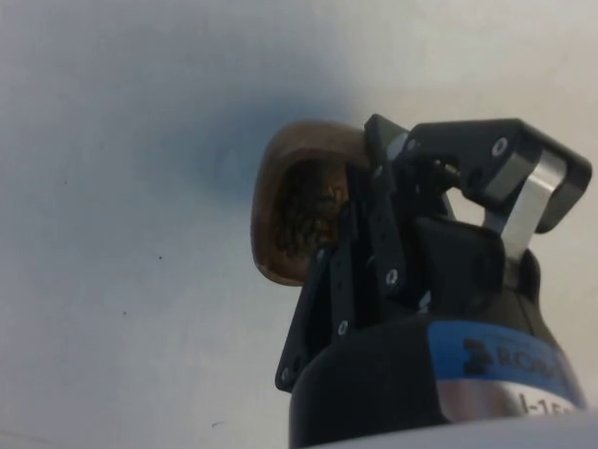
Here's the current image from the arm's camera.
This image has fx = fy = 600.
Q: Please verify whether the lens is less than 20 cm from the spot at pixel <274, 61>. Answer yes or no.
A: no
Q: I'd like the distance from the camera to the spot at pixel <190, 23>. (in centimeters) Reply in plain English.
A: In this image, the depth of the spot at pixel <190, 23> is roughly 27.8 cm.
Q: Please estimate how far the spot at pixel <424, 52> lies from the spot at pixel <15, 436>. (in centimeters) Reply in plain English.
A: The 3D distance between the spot at pixel <424, 52> and the spot at pixel <15, 436> comes to 51.8 cm.
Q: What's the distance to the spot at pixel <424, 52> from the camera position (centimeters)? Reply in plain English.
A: The spot at pixel <424, 52> has a depth from the camera of 28.5 cm.
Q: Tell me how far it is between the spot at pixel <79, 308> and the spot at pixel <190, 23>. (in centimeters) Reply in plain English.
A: Measured point to point, the spot at pixel <79, 308> and the spot at pixel <190, 23> are 24.0 cm apart.
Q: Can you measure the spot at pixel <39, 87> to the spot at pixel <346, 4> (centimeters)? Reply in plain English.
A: Going straight from the spot at pixel <39, 87> to the spot at pixel <346, 4> covers 15.7 cm.
